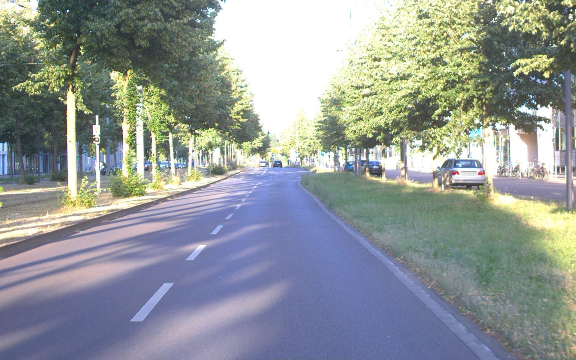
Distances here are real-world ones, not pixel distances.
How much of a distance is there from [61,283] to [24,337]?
382 centimetres

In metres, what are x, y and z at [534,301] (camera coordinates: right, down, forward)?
(2.40, 1.20, 9.94)

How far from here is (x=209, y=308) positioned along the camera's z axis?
1056cm

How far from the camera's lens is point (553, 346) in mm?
7924

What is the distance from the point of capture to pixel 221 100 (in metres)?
61.0

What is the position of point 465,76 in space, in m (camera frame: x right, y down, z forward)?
(5.09, -2.83, 29.20)

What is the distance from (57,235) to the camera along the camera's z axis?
19.7 meters

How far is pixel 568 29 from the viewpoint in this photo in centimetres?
1902

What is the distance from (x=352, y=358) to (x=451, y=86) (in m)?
22.7

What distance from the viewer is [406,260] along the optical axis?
14.9 m

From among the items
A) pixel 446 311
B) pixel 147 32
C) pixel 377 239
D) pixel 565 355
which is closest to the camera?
pixel 565 355

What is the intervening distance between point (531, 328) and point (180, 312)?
3.43 meters

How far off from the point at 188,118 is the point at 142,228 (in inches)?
1349

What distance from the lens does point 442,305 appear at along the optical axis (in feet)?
34.8

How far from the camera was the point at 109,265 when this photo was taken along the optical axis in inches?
580

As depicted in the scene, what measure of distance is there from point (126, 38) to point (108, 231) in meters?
6.98

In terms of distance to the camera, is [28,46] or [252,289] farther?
[28,46]

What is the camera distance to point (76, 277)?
1321 cm

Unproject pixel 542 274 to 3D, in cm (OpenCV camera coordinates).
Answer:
(301, 114, 1205)

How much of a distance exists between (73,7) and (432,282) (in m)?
17.6

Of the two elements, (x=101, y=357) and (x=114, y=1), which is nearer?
(x=101, y=357)

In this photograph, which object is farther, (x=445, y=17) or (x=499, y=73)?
(x=499, y=73)

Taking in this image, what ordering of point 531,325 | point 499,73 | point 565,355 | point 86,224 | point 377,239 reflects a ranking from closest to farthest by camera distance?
1. point 565,355
2. point 531,325
3. point 377,239
4. point 86,224
5. point 499,73
